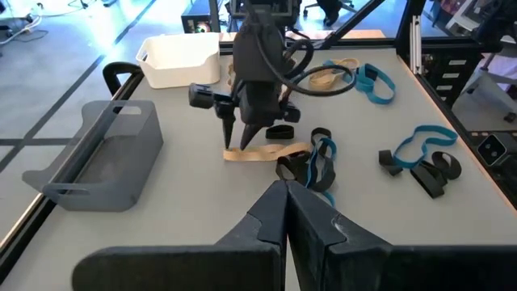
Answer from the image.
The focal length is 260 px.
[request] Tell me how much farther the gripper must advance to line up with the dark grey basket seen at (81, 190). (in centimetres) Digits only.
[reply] 22.0
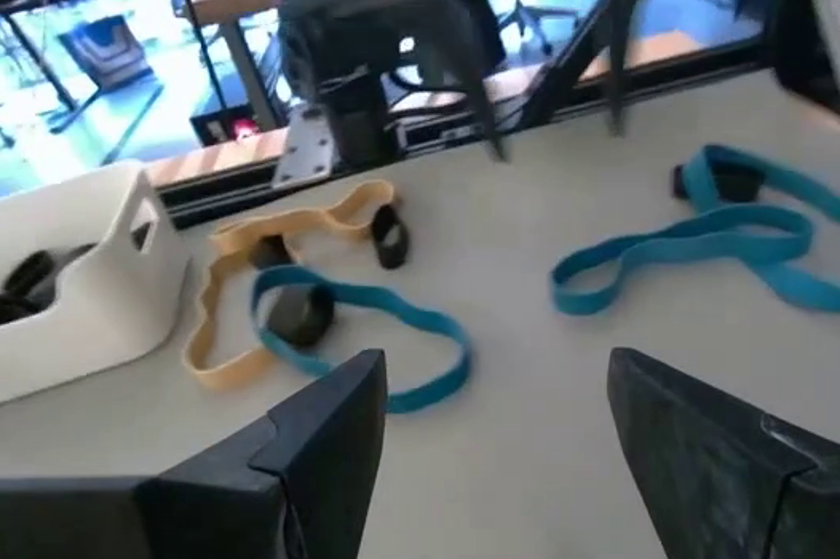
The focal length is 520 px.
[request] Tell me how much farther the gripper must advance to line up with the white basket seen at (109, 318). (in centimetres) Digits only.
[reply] 18.4
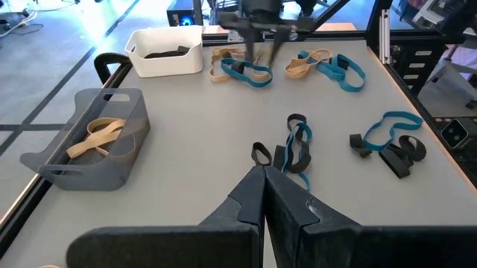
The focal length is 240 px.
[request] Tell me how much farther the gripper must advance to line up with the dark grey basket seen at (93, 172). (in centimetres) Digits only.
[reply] 22.6
